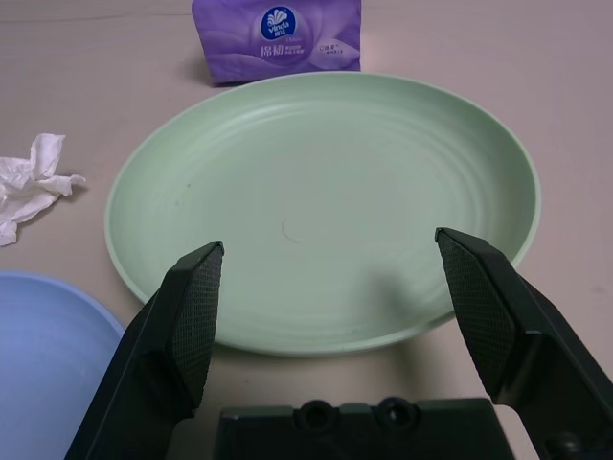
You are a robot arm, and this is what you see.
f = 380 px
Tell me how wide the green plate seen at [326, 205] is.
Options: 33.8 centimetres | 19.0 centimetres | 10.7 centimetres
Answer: 19.0 centimetres
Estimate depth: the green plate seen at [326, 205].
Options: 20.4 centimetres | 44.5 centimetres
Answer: 20.4 centimetres
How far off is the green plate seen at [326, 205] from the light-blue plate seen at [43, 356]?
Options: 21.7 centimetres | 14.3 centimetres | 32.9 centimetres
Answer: 14.3 centimetres
